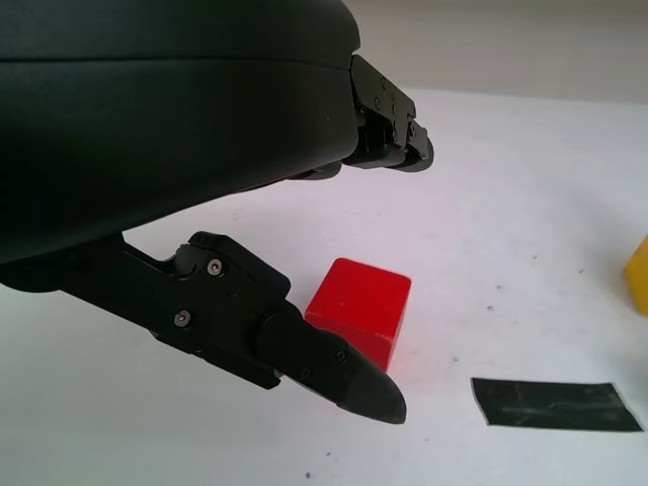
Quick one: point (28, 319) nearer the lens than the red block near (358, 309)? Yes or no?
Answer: No
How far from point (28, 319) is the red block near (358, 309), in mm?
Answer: 210 millimeters
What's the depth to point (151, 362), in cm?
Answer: 23.0 centimeters
